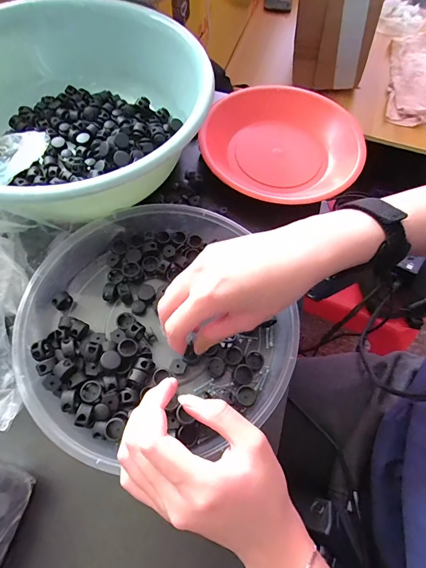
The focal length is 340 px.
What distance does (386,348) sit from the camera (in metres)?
0.687

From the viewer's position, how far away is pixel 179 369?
0.296m

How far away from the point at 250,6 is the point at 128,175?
44.98 inches

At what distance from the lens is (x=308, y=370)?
47.5cm

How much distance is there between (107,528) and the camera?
25.6cm

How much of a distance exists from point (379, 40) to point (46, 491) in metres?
1.313

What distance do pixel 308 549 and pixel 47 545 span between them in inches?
7.27

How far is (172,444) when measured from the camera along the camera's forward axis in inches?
7.65

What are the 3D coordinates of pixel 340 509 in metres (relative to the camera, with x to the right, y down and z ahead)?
(0.140, 0.248, 0.373)

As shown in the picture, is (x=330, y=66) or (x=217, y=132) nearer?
(x=217, y=132)

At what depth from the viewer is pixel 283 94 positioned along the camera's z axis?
457 mm

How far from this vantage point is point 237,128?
0.440 metres

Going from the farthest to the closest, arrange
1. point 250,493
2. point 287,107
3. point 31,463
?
point 287,107
point 31,463
point 250,493

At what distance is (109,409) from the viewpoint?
0.269m

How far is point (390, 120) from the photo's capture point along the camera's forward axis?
2.638 feet

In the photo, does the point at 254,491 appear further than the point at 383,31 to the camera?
No

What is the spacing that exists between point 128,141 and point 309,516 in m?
0.421

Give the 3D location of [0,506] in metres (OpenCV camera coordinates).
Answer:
(-0.137, 0.144, 0.219)

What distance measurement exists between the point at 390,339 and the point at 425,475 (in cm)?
42.5

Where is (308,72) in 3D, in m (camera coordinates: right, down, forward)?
(0.224, -0.498, 0.799)

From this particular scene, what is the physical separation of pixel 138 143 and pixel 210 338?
26.1cm

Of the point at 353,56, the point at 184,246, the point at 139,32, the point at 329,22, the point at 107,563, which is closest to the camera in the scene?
the point at 107,563

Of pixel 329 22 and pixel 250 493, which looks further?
pixel 329 22
